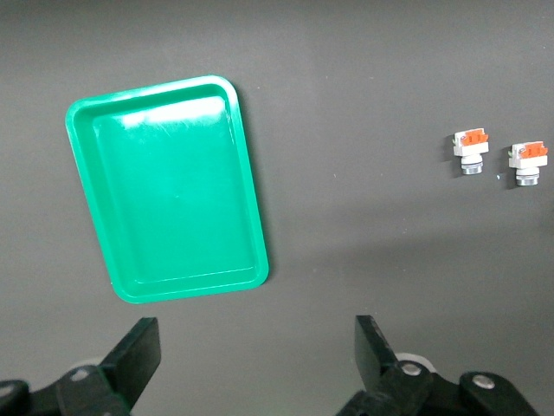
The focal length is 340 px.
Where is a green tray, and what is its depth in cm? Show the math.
Position in the image: (160, 152)
Endpoints: (147, 86), (185, 296)
Apparent span = sqrt((185 - 147)**2 + (296 - 86)**2) = 213 px
Actual span ~ 33.1 cm
Depth = focal length * actual span / apparent span = 340 * 33.1 / 213 = 52.8 cm
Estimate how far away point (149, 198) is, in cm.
54.7
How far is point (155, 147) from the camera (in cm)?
52.8
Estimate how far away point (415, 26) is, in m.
0.474
